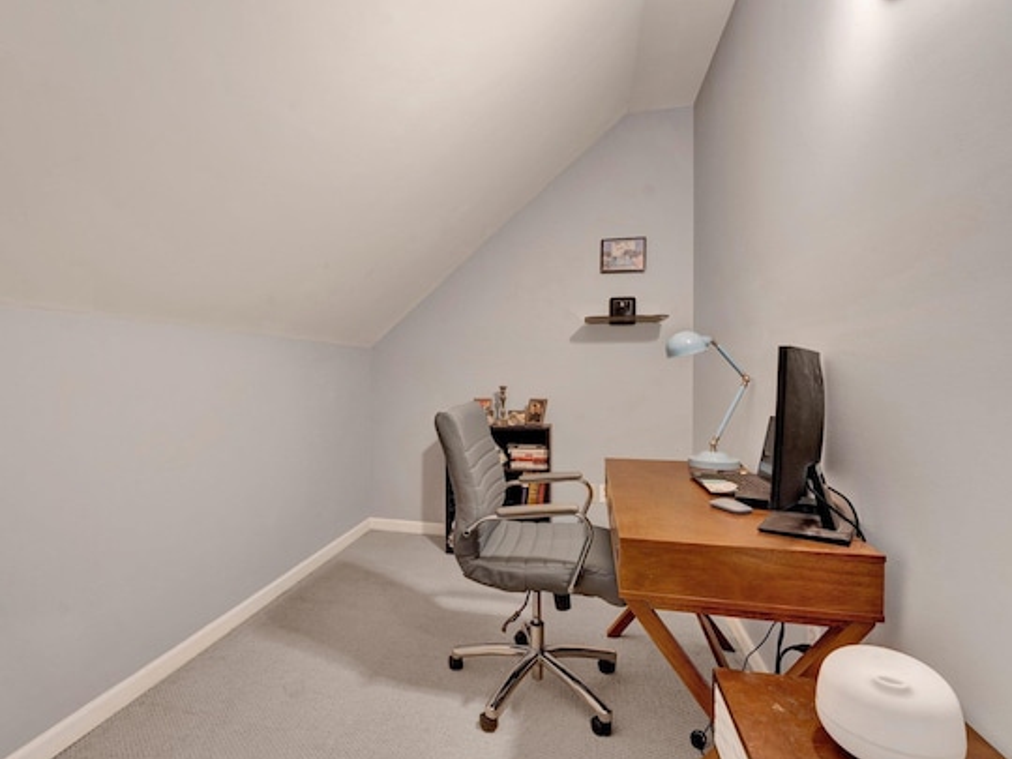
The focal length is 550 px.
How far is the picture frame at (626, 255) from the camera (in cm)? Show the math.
Opposite edges: (599, 255), (646, 255)
Physical span: about 32.6 cm
Apparent span = 646 - 599 = 47 px
Distance = focal length * physical span / apparent span = 550 * 32.6 / 47 = 381.5 cm
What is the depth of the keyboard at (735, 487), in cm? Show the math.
Opposite edges: (691, 473), (770, 495)
Physical span: about 28.3 cm
Apparent span = sqrt((770 - 691)^2 + (495 - 473)^2) = 82 px
Distance = focal length * physical span / apparent span = 550 * 28.3 / 82 = 189.8 cm
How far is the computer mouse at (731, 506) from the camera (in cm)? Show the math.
Opposite edges: (711, 499), (751, 512)
Physical span: about 12.5 cm
Apparent span = sqrt((751 - 711)^2 + (512 - 499)^2) = 42 px
Distance = focal length * physical span / apparent span = 550 * 12.5 / 42 = 163.7 cm
